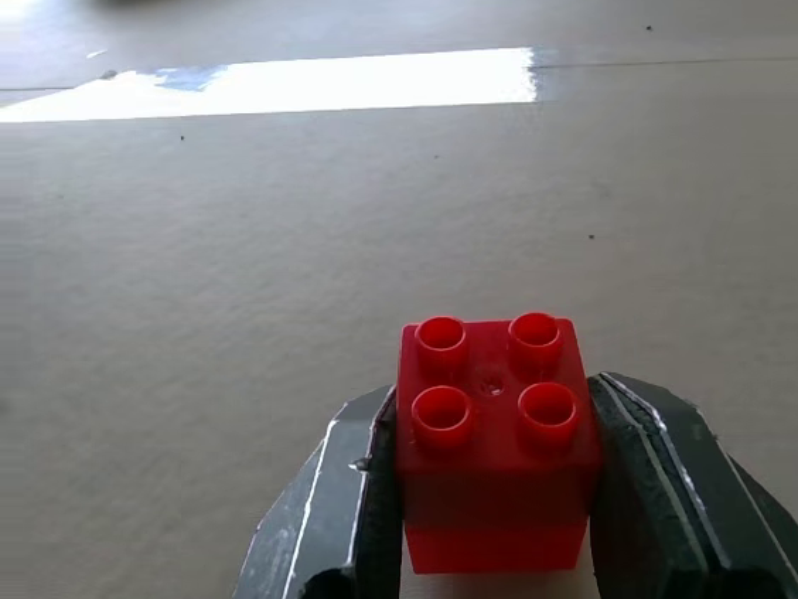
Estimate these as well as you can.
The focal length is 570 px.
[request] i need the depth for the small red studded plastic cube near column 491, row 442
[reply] The camera is 80 millimeters from the small red studded plastic cube near column 491, row 442.
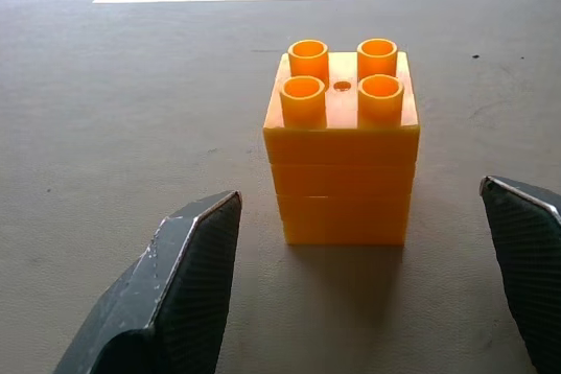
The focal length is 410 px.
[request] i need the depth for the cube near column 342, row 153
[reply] The camera is 95 millimeters from the cube near column 342, row 153.
